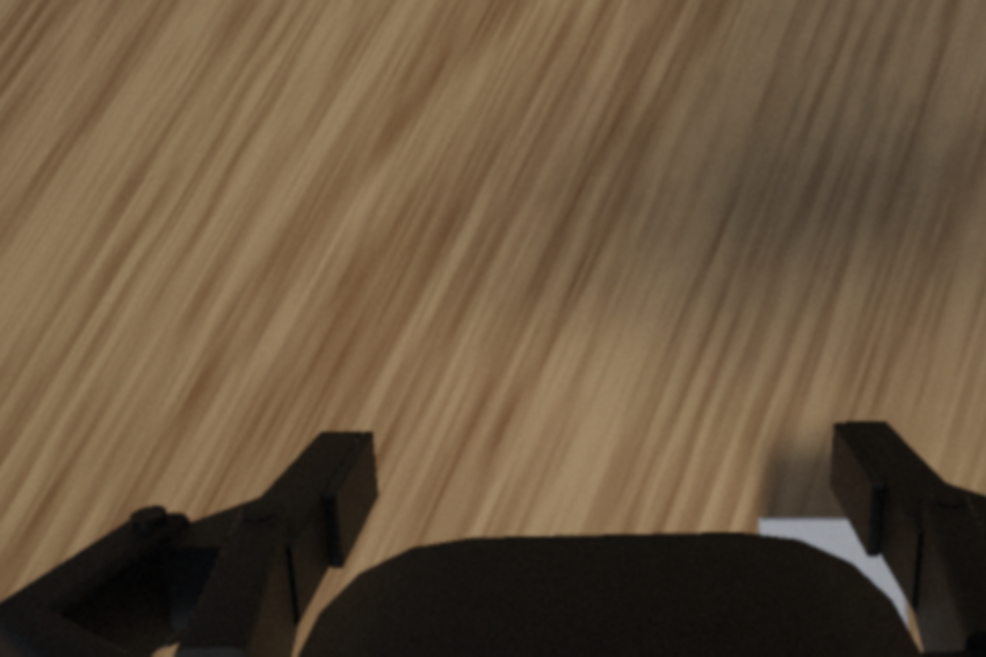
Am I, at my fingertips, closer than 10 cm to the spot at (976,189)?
no
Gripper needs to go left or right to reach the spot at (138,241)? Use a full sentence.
Relative to my fingers, the spot at (138,241) is on my left.
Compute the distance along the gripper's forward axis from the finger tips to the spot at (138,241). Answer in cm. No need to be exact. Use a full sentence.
To be level with the spot at (138,241), the gripper must still advance 13 cm.
